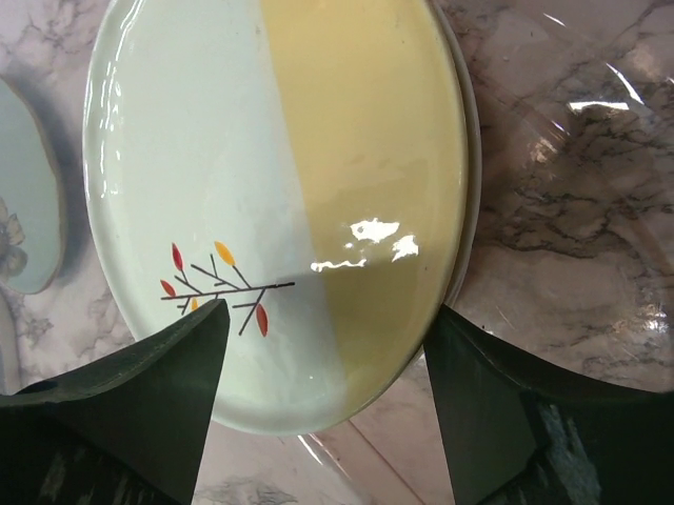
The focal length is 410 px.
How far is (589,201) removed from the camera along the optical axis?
167 millimetres

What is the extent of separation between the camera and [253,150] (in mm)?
166

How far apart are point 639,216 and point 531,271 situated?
46 millimetres

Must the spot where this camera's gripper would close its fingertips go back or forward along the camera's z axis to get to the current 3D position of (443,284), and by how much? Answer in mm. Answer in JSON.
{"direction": "back", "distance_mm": 18}

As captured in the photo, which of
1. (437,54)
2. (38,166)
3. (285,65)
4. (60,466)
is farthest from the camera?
(38,166)

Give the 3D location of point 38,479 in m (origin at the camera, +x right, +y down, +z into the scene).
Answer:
(-0.044, 0.033, 0.060)

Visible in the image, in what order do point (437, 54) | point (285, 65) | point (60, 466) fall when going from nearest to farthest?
point (60, 466)
point (437, 54)
point (285, 65)

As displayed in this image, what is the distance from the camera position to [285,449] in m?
0.288

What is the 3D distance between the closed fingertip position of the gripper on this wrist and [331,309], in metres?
0.007

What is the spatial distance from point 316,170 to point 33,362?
485mm

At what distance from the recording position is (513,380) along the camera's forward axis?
75 millimetres

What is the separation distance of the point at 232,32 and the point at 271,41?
0.021 m

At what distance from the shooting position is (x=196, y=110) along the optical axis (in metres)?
0.180

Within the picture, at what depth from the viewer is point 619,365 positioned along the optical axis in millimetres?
174

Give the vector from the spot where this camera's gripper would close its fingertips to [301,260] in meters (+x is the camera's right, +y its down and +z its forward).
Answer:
(-0.009, -0.017, 0.010)

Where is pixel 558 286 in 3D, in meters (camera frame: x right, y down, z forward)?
(0.096, 0.014, 0.179)

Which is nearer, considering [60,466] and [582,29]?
[60,466]

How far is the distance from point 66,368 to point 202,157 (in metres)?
0.368

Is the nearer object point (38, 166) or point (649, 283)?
point (649, 283)

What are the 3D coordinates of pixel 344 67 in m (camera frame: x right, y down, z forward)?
(0.002, -0.063, 0.139)

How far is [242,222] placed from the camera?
0.174 m

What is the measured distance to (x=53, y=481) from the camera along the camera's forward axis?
63 millimetres

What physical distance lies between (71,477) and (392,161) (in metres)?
0.113

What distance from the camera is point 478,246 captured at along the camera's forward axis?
19.3 cm

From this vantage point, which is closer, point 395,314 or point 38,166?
point 395,314

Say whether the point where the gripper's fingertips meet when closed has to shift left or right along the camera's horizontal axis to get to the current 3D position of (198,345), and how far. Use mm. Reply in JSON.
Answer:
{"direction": "left", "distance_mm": 35}

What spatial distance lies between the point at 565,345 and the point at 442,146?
0.383ft
